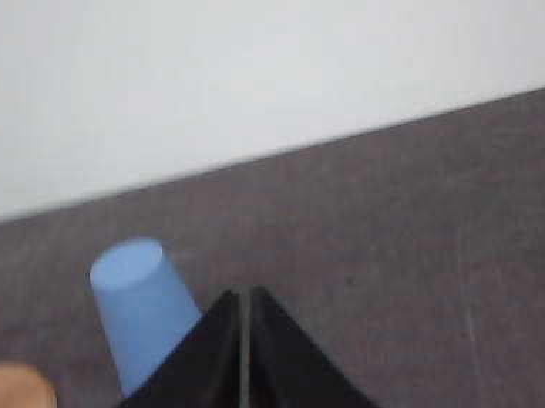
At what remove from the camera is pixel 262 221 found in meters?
0.687

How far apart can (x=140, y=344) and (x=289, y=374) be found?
1.305 feet

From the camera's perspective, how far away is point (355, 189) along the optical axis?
0.696 meters

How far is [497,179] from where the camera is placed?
647 millimetres

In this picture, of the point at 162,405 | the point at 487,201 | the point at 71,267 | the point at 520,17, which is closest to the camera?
the point at 162,405

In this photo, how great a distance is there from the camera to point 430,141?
0.746 m

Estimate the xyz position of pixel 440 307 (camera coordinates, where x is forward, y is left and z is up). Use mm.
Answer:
(516, -130, -80)

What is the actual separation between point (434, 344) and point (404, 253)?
11.2 centimetres

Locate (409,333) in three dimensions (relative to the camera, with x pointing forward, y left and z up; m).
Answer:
(0.502, -0.103, -0.097)

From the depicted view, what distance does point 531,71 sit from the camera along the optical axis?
0.783m

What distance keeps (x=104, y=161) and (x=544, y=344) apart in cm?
56.5

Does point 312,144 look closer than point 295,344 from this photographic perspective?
No

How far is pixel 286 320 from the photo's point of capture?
11.2cm

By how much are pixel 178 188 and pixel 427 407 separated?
44.9 cm

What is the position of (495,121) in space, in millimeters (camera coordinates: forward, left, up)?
(749, -256, 95)

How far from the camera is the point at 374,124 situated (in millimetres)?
810

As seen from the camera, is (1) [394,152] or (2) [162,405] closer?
(2) [162,405]

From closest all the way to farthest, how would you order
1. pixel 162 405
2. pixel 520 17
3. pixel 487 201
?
1. pixel 162 405
2. pixel 487 201
3. pixel 520 17

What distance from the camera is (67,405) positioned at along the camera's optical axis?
0.523 metres

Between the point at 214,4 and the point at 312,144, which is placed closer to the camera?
the point at 214,4

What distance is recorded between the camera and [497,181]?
2.113ft

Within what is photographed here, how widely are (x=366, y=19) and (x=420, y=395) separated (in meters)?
0.452

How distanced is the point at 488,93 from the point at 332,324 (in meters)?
0.414
